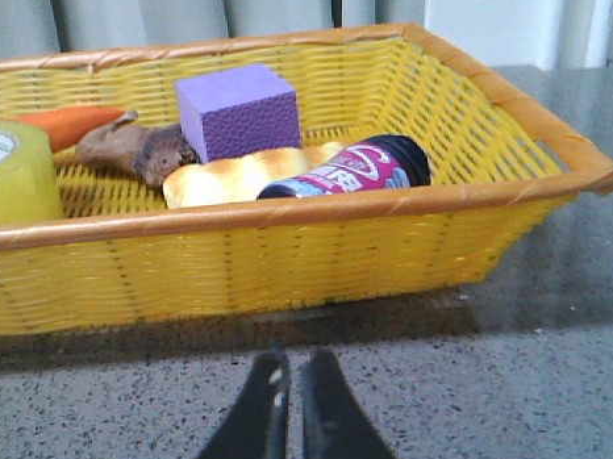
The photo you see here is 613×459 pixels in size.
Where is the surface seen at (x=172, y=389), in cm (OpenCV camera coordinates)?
(-5.3, 6.4, 25.5)

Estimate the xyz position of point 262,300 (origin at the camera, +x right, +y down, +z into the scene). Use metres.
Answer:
(-0.019, 0.030, 0.272)

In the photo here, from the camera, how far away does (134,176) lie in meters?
0.420

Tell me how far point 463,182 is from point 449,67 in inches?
3.22

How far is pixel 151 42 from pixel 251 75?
0.244 m

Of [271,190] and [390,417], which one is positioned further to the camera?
[271,190]

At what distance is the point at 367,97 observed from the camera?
18.43 inches

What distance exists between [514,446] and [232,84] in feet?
0.838

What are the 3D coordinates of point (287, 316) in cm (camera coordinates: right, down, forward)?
(-0.9, 4.0, 29.4)

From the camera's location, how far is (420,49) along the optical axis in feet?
1.391

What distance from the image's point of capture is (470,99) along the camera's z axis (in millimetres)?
338

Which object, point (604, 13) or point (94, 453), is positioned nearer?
point (94, 453)

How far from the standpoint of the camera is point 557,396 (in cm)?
24.6

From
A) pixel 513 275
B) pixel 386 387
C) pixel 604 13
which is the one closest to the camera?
pixel 386 387

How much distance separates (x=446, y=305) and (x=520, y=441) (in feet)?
0.262

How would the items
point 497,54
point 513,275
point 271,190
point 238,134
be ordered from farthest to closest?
point 497,54 > point 238,134 > point 513,275 > point 271,190

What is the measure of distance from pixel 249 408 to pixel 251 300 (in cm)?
17.9

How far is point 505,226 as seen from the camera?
243mm

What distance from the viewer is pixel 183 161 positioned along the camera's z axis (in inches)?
14.70

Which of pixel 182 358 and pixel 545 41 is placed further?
pixel 545 41

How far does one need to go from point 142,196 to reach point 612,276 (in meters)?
0.263

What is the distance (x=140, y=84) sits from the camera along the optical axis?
0.462 meters

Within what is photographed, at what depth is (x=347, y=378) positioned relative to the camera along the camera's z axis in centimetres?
25.8
